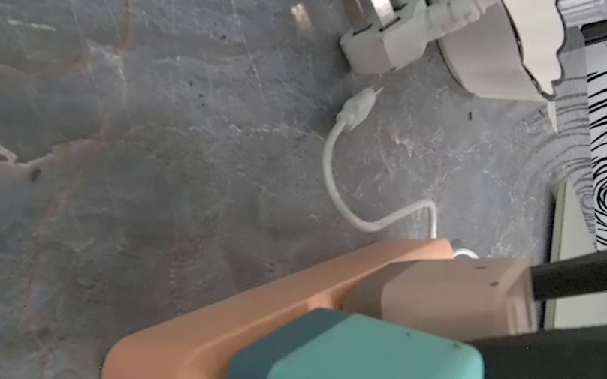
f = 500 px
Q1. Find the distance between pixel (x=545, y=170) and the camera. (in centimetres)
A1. 49.3cm

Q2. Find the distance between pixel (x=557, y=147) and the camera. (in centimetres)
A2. 53.8cm

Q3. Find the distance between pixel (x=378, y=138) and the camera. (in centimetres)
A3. 25.1cm

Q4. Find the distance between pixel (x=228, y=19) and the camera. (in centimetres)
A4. 17.6cm

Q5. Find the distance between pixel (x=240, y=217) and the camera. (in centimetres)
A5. 17.0cm

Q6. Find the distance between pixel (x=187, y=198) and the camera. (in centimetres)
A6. 15.3cm

